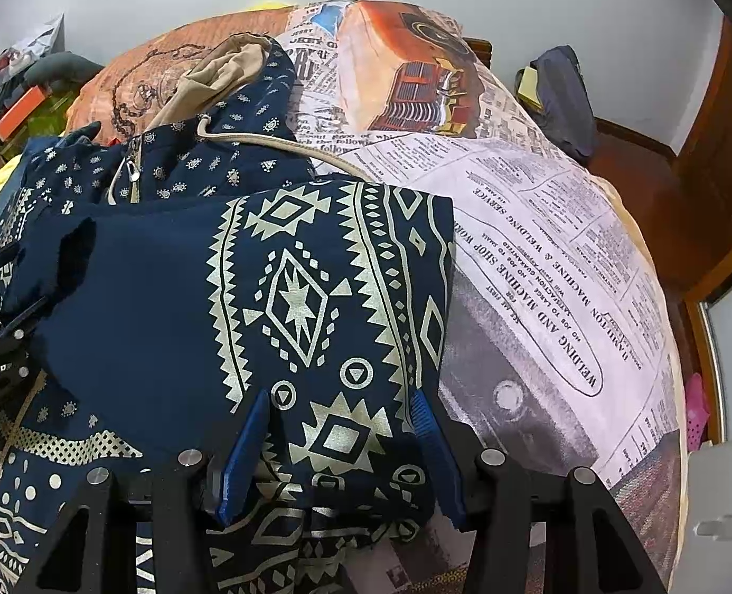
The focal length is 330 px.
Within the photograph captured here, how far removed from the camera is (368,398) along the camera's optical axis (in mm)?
110

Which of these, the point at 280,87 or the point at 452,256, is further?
the point at 280,87

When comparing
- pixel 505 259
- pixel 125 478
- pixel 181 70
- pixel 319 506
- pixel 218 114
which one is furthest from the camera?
pixel 181 70

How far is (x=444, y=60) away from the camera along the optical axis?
0.381 metres

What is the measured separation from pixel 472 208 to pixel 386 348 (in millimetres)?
109

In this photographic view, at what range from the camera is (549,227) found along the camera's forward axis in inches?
6.70

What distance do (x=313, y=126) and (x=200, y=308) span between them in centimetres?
19.0

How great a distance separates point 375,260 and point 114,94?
59.5 centimetres

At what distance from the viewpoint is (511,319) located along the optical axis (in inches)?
5.54

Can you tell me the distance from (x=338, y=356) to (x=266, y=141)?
0.452 ft

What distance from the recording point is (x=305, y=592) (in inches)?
3.18

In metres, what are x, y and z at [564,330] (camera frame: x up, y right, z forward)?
(-0.014, 0.095, 0.133)

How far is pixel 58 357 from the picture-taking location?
0.372ft

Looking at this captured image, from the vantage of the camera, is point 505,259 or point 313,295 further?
point 505,259

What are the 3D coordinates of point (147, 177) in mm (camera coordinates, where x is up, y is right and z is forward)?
(95, -164, 196)

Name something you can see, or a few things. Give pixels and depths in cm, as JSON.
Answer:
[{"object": "bed", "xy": [533, 261], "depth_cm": 15.6}, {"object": "hoodie", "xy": [147, 335], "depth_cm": 12.3}]

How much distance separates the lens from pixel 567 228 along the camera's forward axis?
0.172 m

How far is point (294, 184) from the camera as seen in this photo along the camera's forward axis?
155 mm
